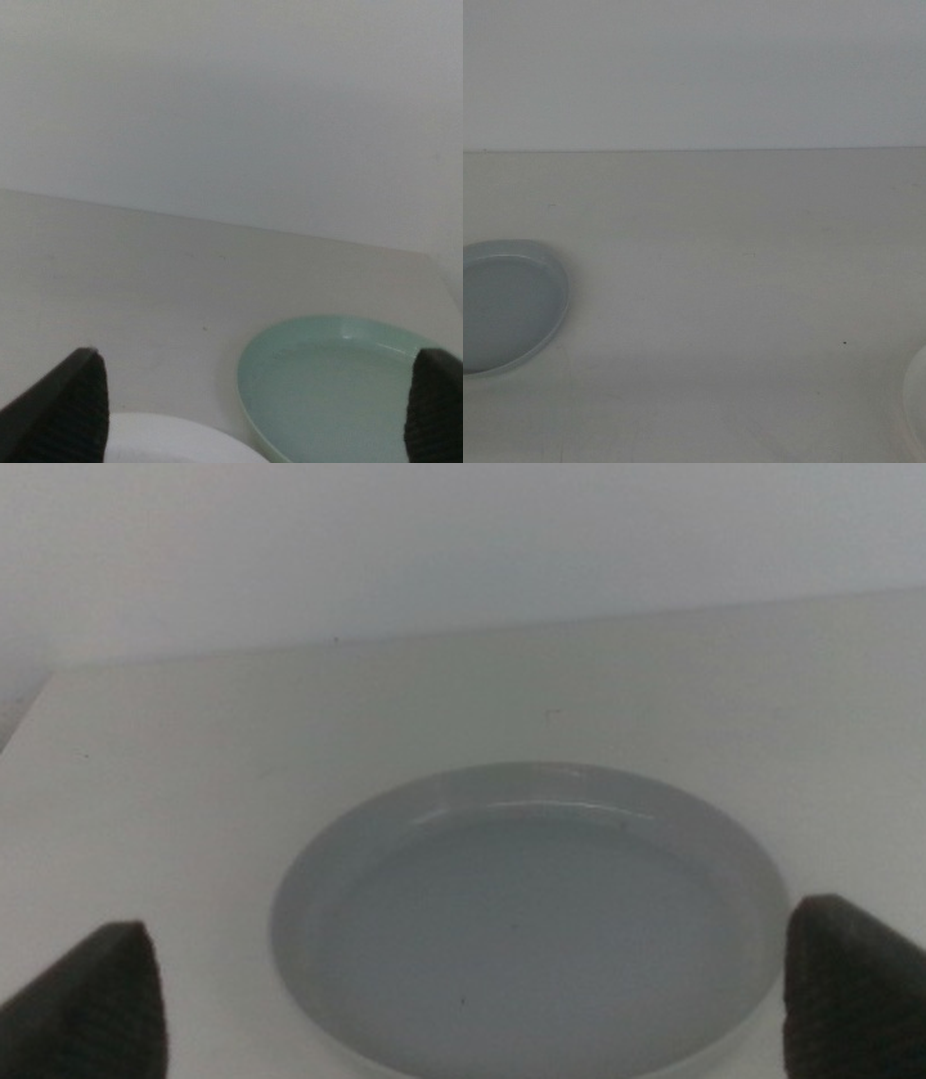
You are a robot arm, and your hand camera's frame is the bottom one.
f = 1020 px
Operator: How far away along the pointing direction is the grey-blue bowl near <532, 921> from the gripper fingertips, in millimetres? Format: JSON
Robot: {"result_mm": 231}
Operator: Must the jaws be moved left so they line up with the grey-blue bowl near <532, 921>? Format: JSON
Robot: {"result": false}
